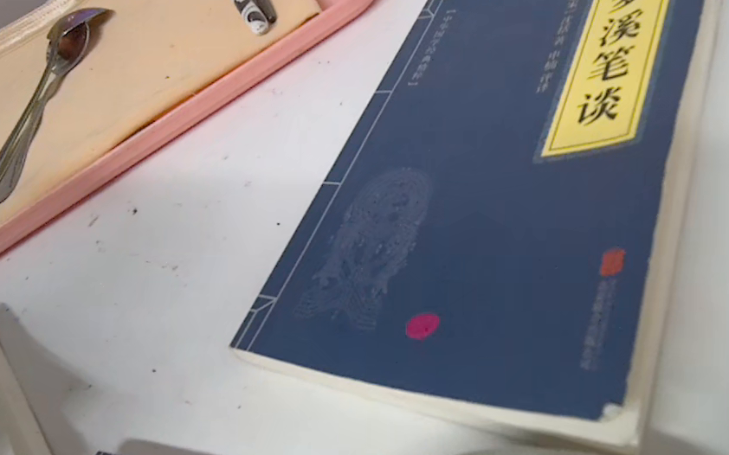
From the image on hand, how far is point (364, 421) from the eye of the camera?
0.15 metres

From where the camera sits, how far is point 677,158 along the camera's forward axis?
0.477 feet

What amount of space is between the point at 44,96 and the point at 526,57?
0.875ft

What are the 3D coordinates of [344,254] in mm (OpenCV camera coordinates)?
(-6, 9, 182)

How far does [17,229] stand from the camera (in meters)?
0.28

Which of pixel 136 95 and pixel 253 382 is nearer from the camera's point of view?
pixel 253 382

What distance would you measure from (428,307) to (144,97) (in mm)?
214

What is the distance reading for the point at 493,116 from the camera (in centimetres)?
19.4

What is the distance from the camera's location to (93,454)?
18.2cm

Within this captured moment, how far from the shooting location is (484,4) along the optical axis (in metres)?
0.26

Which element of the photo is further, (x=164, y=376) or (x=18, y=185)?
(x=18, y=185)

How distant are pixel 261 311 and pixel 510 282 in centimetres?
8.0

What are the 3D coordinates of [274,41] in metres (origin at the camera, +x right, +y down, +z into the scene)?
(-0.043, -0.083, 0.298)

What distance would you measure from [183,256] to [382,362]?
0.369ft

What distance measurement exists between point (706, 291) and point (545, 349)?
4.6cm

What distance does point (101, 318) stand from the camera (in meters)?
0.23

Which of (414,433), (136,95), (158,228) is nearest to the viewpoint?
(414,433)

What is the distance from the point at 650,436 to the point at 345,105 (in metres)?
0.17

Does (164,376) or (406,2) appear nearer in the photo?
(164,376)

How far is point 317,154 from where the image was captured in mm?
237

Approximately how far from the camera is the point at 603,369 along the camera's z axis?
0.377 feet

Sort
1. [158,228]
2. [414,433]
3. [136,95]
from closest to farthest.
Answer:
1. [414,433]
2. [158,228]
3. [136,95]

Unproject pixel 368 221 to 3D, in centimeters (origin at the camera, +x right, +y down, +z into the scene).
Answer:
(0.2, -0.1, 18.8)
